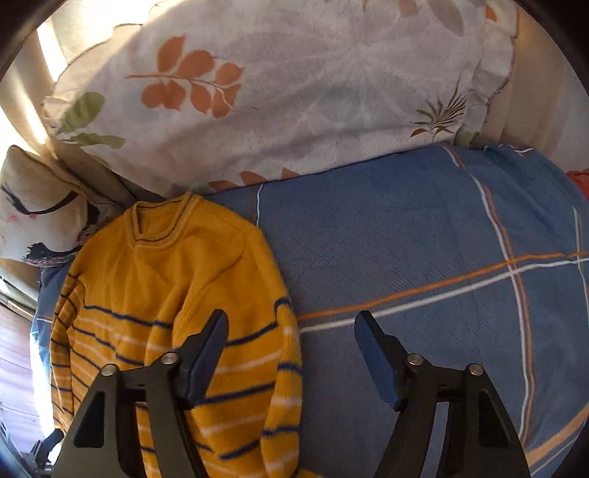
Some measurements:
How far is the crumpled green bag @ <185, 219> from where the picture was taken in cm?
I can't answer that: there isn't a crumpled green bag in the photo.

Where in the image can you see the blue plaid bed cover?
<423, 257>

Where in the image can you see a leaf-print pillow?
<276, 92>

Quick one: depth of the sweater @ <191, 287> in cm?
17.0 cm

